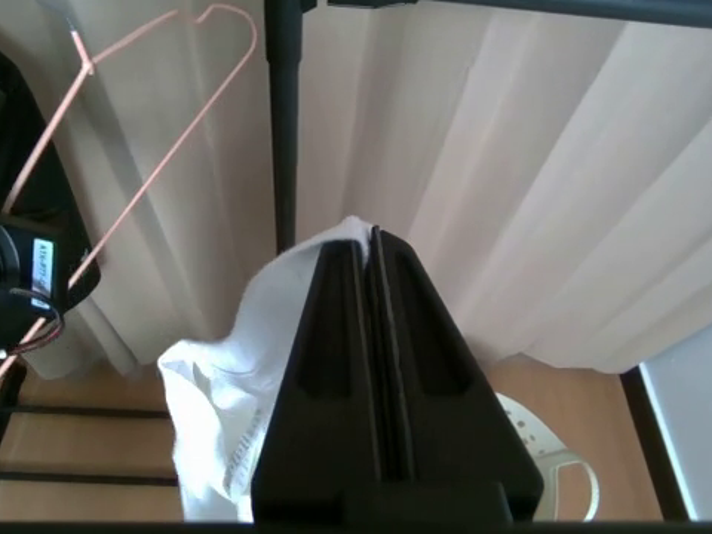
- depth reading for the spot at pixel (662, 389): 1.29 meters
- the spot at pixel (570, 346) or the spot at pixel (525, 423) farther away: the spot at pixel (570, 346)
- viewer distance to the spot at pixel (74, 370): 1.30 meters
